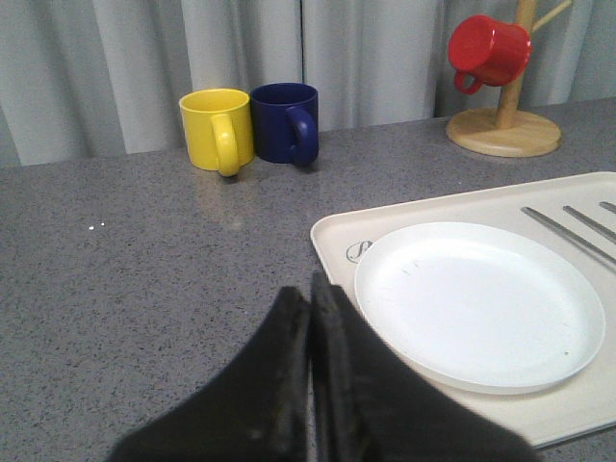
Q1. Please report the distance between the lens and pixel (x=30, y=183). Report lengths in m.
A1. That's 0.593 metres.

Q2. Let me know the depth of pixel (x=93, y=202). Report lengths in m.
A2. The depth is 0.549 metres.

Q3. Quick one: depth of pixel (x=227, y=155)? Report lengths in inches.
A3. The camera is 21.6 inches from pixel (x=227, y=155).

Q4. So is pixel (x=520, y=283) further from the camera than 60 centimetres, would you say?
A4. no

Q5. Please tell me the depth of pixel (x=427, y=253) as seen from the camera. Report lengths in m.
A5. It's roughly 0.438 metres from the lens.

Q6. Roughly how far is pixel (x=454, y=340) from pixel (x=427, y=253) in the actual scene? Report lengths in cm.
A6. Roughly 10.3 centimetres.

